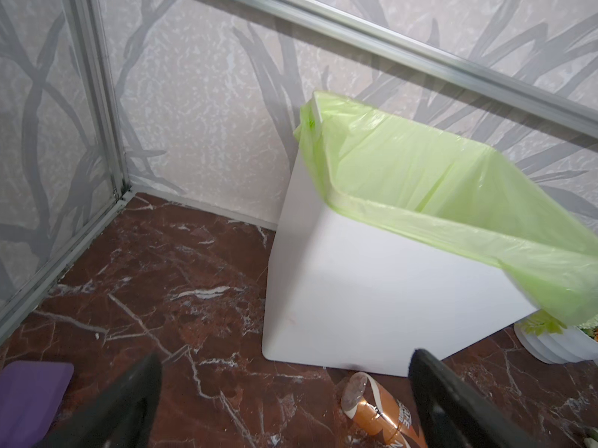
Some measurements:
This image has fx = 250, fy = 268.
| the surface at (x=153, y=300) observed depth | 40.1 centimetres. |
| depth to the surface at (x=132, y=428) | 7.8 centimetres. |
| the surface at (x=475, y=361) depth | 51.8 centimetres. |
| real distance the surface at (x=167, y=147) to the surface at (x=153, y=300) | 29.7 centimetres. |
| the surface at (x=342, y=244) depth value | 20.5 centimetres. |
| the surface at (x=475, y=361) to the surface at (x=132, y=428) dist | 62.6 centimetres. |
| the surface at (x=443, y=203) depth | 43.1 centimetres. |
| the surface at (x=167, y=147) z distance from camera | 52.0 centimetres. |
